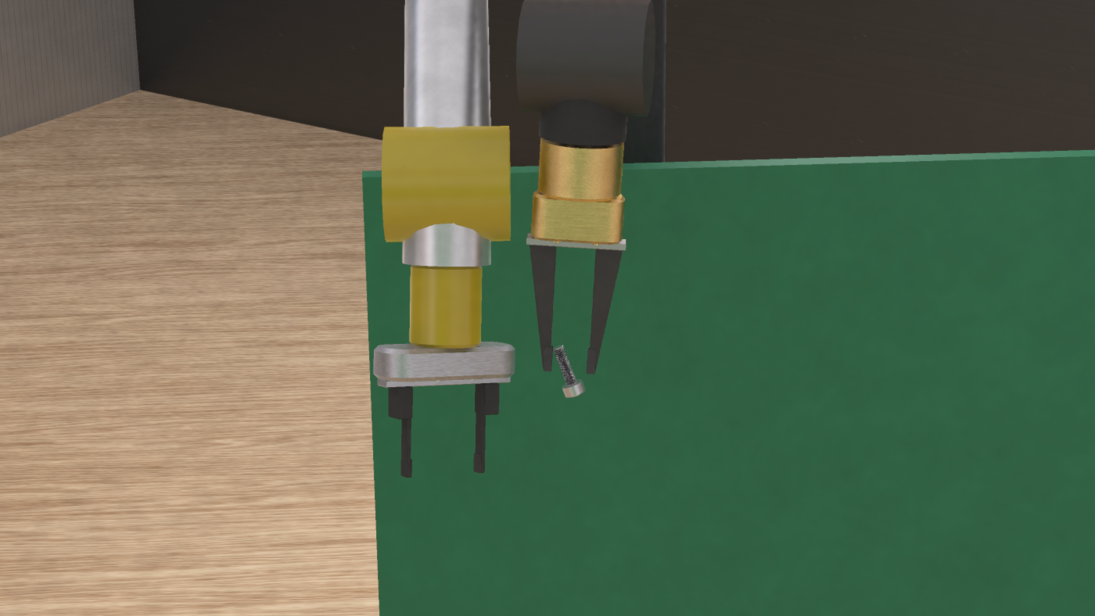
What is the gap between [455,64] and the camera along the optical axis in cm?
209.5

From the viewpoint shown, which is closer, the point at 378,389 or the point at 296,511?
the point at 378,389

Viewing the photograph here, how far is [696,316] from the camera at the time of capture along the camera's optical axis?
2377mm

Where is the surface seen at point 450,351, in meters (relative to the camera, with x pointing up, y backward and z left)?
(-0.038, -2.042, 0.084)

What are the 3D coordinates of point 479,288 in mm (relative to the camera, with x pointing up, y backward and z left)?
(17, -2053, 60)

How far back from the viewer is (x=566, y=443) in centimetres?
241.9

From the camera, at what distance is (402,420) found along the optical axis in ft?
6.751

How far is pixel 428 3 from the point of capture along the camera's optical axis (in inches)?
84.52

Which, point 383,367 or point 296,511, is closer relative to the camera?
point 383,367

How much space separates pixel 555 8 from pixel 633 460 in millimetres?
623

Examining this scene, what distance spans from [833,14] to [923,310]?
3528mm

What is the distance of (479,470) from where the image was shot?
2.089 meters

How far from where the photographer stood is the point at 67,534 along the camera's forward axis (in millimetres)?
4492

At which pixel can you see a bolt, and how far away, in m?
(572, 384), 2.067 m

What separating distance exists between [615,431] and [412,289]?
0.436 metres

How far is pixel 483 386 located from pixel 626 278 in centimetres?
32.2

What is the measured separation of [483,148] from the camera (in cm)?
201.6

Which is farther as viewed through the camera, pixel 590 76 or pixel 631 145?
pixel 631 145
